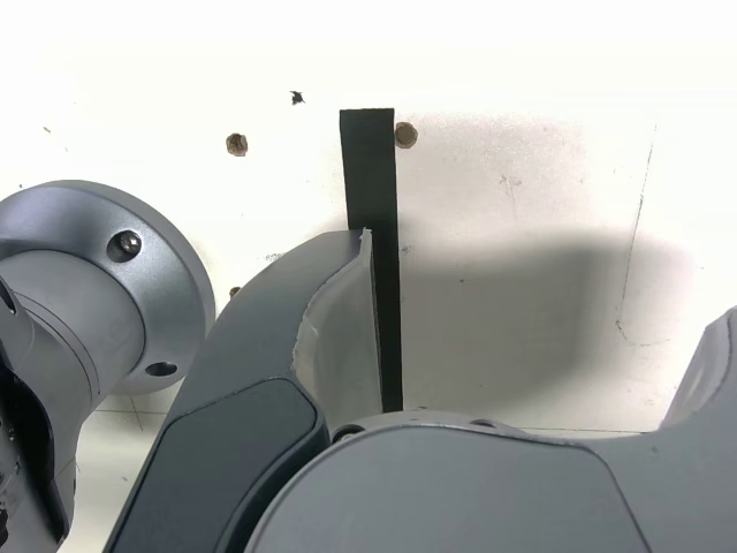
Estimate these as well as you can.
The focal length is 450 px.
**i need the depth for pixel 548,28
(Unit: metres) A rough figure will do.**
About 0.15m.

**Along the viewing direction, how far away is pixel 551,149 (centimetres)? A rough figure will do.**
Around 16cm.

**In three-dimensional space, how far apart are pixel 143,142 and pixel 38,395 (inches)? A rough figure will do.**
Approximately 4in.

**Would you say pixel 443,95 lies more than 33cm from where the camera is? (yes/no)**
no

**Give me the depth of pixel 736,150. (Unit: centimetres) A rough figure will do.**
It's 16cm away.

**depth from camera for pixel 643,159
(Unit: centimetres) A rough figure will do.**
About 16cm.

